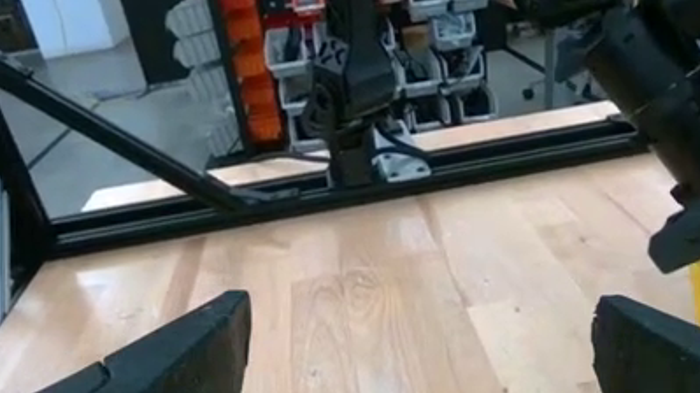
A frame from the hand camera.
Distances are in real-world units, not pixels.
how far between point x=271, y=27 and point x=660, y=46 225.1 cm
I need to know if point x=660, y=46 is closer than 20 cm to the camera. (Y/N) N
nearer the camera? point x=209, y=100 or point x=693, y=130 point x=693, y=130
Is point x=271, y=27 more than 300 cm from where the picture was taken? (Y/N) N
